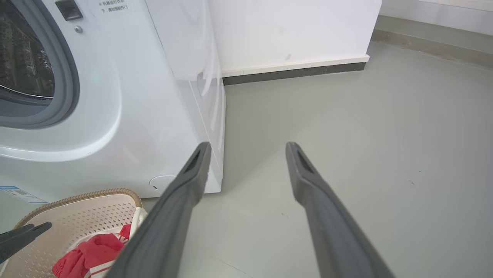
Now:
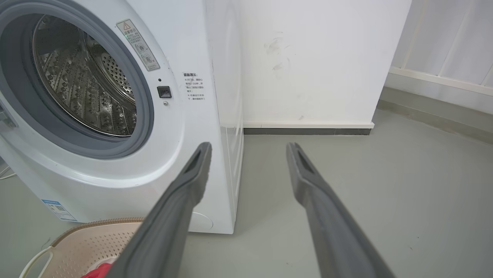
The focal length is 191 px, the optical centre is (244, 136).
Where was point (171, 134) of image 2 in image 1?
[104, 78]
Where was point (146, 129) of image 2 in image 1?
[70, 80]
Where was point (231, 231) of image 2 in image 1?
[218, 190]
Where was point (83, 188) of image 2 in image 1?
[30, 166]
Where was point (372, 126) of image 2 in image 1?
[367, 58]
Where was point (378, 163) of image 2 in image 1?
[374, 99]
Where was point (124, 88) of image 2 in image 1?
hidden
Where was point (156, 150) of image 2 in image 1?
[95, 105]
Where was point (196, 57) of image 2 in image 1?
out of view
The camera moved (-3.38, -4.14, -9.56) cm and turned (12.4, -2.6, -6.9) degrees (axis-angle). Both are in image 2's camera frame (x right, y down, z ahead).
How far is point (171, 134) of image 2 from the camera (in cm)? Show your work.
Same point in image 1: (104, 78)
Lens distortion: small
Without the rotation = (104, 78) rotated by (-12.4, 2.6, 6.9) degrees = (128, 108)
Disparity in x = 128 − 171 = -43 px
Pixels from centre = 128 − 244 = -116 px
Depth = (focal length × move right − pixels from centre × move ahead) ÷ disparity = (191 × (-3.38) − (-116) × (-9.56)) ÷ (-43) = (-645.58 − 1108.96) ÷ (-43) = -1754.54 ÷ (-43) = 40.8 cm
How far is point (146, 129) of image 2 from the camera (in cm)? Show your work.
Same point in image 1: (70, 80)
Lens distortion: too large to triangulate
Estimated depth ≈ 39.7 cm
